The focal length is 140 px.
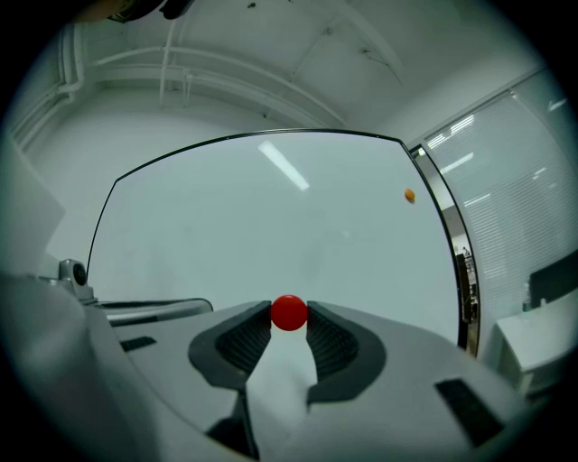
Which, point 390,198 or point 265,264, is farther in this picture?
point 390,198

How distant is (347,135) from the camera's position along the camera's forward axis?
33.6cm

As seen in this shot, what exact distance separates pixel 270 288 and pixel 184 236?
19.7 centimetres

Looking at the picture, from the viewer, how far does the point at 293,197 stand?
25.6cm

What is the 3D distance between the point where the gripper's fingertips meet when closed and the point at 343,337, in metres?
0.059

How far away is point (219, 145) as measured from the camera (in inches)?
12.94

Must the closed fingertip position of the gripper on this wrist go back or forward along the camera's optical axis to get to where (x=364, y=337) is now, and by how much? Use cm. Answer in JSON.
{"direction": "back", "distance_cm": 5.8}

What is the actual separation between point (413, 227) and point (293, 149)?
1.071ft

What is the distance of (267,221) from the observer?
0.239 metres

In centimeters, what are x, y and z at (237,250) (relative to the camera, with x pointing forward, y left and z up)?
(22.1, 9.0, -3.3)

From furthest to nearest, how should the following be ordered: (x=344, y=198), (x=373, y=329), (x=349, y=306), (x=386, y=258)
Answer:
1. (x=344, y=198)
2. (x=386, y=258)
3. (x=349, y=306)
4. (x=373, y=329)

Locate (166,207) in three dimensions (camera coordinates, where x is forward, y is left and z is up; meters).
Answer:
(0.258, 0.295, 0.055)

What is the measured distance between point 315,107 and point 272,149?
2.101 meters

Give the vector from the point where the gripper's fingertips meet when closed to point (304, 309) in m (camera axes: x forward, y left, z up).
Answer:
(0.000, -0.020, -0.015)

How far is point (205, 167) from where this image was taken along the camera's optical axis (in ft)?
0.975

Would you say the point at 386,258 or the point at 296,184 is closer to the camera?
the point at 386,258

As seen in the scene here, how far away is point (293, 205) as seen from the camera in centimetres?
24.9

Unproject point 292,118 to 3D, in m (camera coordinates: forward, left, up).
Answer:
(1.652, -0.030, 1.635)

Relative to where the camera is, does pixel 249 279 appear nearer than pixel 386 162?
Yes

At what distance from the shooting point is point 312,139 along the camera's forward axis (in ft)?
1.065

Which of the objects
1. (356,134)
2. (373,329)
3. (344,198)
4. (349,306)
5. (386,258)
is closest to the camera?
(373,329)

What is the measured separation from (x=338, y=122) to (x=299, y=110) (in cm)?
71.4

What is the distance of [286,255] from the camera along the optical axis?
0.217 metres

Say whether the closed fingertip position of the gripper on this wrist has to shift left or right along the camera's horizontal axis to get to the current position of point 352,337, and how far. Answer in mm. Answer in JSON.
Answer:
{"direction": "right", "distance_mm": 37}

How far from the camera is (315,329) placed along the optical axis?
0.094 m

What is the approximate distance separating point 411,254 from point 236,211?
0.348 m

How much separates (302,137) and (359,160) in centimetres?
16.3
